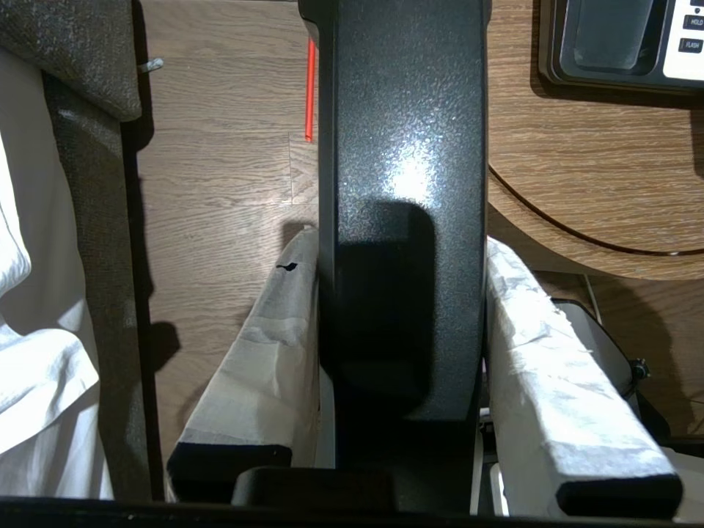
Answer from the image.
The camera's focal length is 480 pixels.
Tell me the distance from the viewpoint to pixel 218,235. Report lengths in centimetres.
86.2 cm
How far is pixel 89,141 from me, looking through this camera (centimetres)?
58.0 cm
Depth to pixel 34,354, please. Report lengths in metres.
0.323 m
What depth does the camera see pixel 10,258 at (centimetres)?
31.7 cm
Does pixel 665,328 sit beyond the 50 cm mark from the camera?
yep
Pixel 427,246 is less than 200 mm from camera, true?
yep
